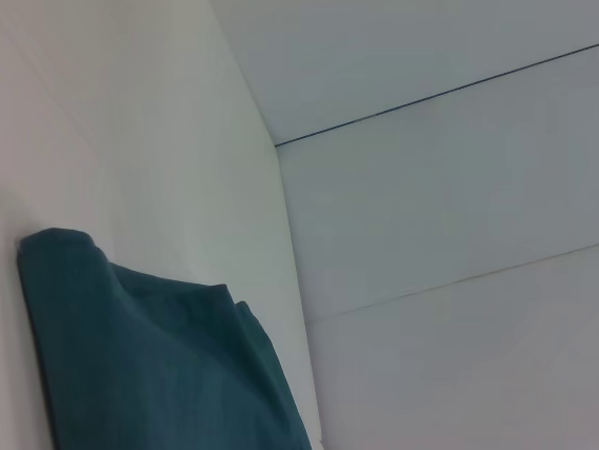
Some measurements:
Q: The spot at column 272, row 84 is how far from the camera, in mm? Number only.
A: 1099
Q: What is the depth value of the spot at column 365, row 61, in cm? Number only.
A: 108.5
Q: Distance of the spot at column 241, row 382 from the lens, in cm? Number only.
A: 39.8
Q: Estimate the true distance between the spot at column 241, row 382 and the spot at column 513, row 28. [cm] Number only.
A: 88.6
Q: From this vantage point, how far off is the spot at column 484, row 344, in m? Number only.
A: 0.934
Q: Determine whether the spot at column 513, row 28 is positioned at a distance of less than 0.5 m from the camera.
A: No
